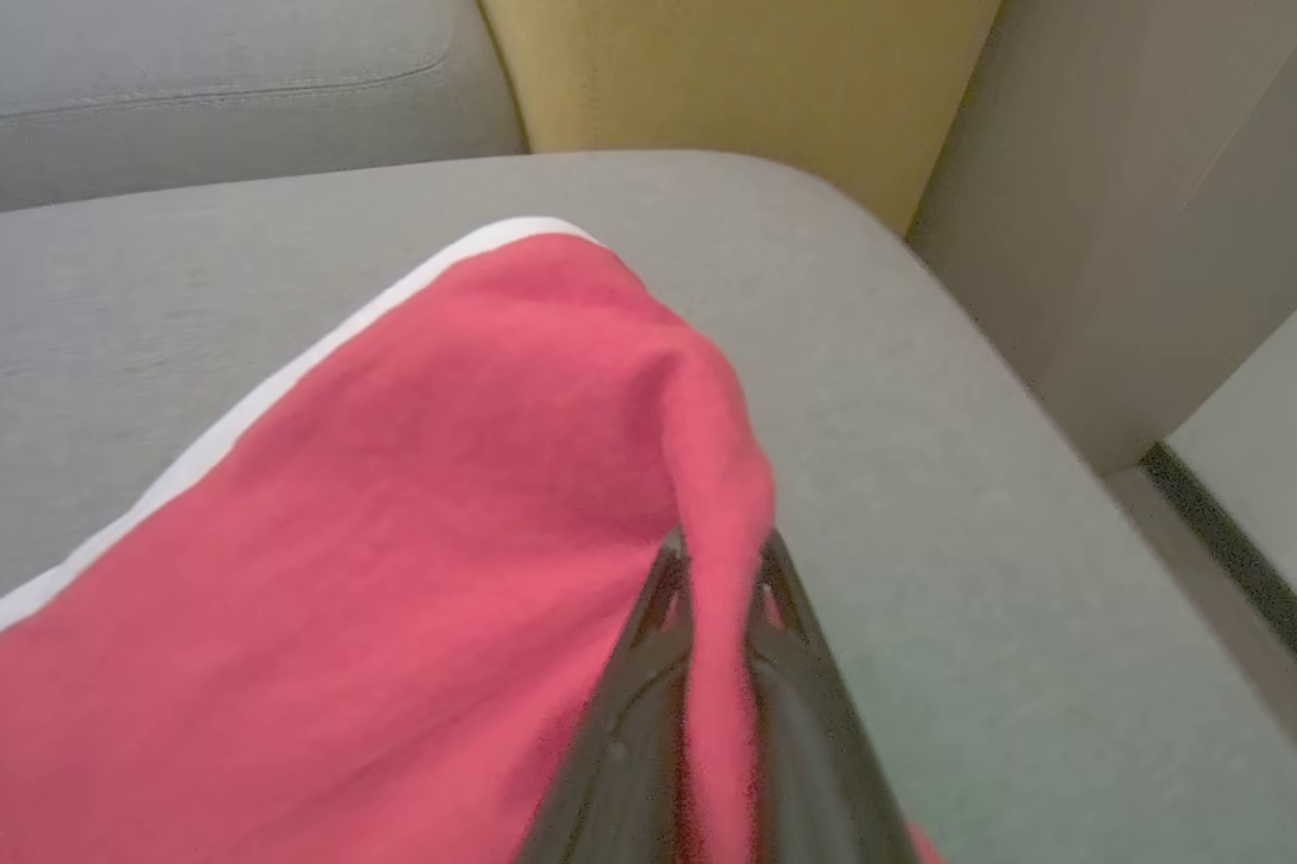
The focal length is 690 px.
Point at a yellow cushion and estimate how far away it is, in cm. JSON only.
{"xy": [776, 46], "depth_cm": 40.7}
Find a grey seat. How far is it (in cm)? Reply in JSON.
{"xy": [49, 334], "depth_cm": 21.4}
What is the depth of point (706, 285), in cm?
27.0
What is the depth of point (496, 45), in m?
0.49
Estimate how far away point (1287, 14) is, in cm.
33.0
